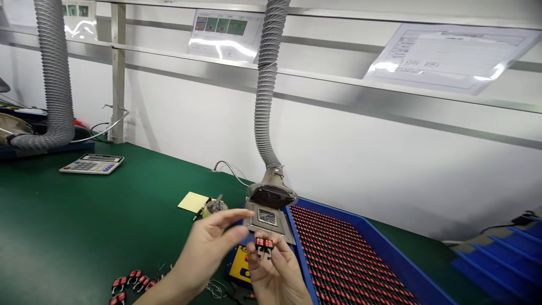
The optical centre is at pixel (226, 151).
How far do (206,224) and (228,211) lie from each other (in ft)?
0.120

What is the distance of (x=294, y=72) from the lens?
0.538 metres

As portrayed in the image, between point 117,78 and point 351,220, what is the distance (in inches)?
60.49

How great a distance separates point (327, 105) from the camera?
597mm

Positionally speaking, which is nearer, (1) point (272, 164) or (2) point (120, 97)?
(1) point (272, 164)

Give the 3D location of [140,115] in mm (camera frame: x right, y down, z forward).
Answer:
(-603, -340, 933)

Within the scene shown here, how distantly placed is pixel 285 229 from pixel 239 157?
0.537 meters

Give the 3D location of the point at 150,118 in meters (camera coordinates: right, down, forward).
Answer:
(-0.525, -0.306, 0.920)

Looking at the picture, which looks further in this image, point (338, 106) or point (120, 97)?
point (120, 97)

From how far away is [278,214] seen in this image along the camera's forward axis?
442 millimetres

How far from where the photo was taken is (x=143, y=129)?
98.1 cm

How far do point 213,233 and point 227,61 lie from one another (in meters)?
0.815

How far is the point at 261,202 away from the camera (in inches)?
19.16

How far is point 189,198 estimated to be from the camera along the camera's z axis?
530mm

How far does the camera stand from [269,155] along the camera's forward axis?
2.049ft

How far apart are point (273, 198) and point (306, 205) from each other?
319 millimetres

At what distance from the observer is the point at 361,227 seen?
59.0 centimetres

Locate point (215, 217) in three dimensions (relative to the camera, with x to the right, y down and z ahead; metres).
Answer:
(-0.015, 0.122, 0.186)

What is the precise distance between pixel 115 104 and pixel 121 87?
0.145 meters

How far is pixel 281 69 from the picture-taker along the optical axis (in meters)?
0.558
